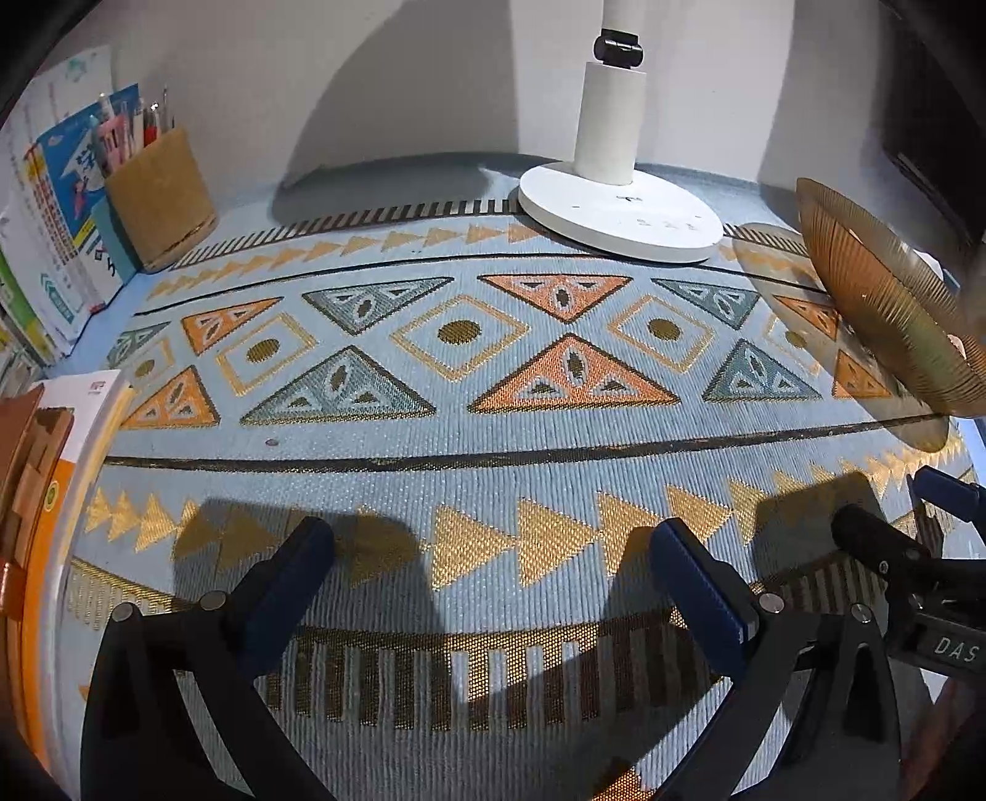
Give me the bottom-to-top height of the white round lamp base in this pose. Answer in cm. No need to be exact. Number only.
2
